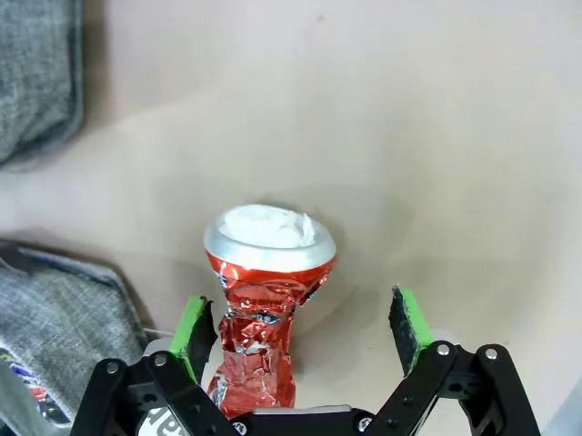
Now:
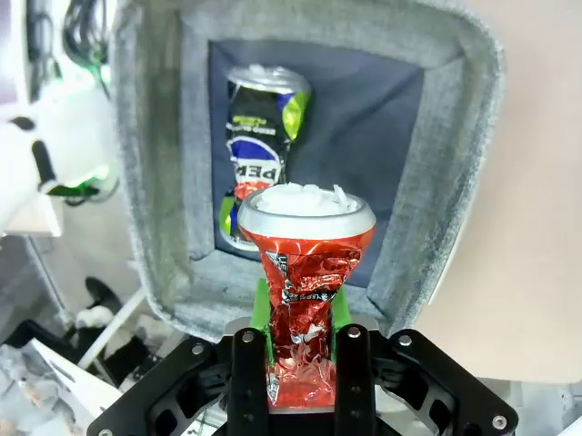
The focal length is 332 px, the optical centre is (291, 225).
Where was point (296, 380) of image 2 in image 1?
moved
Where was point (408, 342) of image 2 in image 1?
on the gripper
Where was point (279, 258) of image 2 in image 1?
moved
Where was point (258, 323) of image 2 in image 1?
on the gripper
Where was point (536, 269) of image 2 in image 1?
out of view
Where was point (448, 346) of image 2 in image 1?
out of view
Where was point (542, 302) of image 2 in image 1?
out of view
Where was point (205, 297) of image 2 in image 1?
out of view
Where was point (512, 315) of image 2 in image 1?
out of view
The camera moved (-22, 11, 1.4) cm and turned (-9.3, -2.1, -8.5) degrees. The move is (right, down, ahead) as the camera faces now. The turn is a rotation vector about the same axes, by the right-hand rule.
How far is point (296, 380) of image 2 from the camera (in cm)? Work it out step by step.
Same point in image 1: it moved, so can't triangulate
Depth ≈ 11.9 cm
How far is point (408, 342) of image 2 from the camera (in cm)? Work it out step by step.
Same point in image 1: it moves with the camera, so can't triangulate
Depth ≈ 10.1 cm
